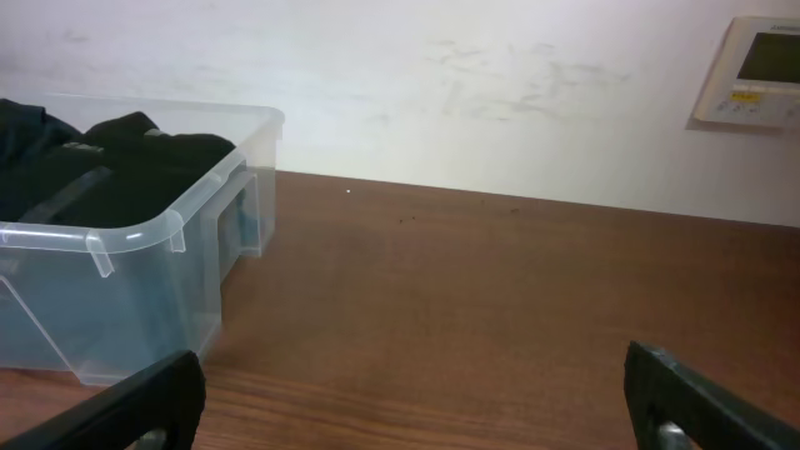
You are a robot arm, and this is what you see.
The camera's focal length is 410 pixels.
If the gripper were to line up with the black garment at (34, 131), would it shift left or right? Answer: left
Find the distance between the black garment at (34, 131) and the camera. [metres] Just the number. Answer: 0.346
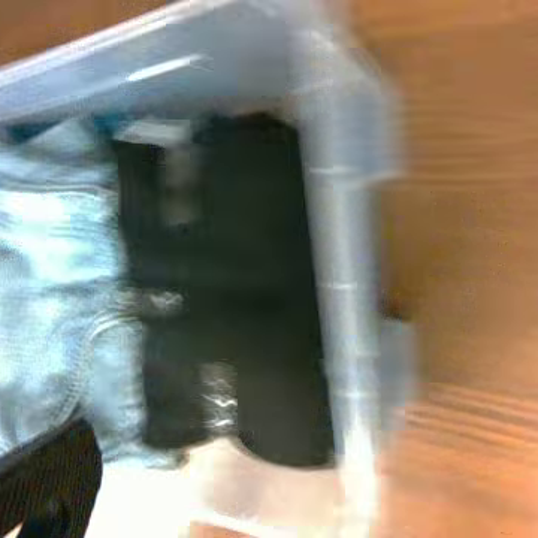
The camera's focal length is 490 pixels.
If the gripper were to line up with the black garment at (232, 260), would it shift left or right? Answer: left
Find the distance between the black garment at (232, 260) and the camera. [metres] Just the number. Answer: 0.250
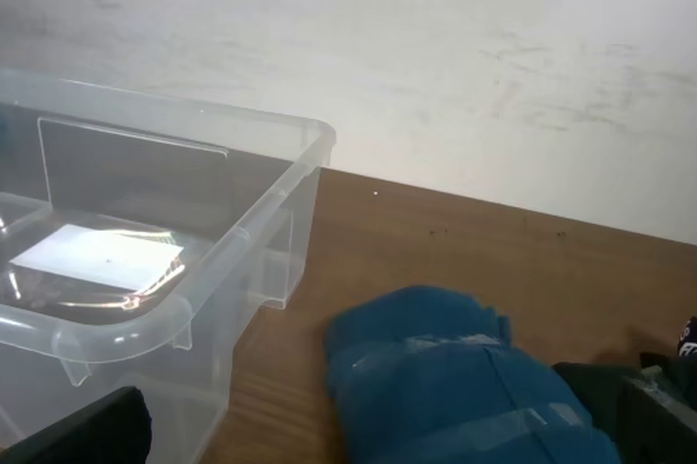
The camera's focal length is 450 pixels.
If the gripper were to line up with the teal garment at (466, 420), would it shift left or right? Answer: right
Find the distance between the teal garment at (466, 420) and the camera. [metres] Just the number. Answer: 0.225
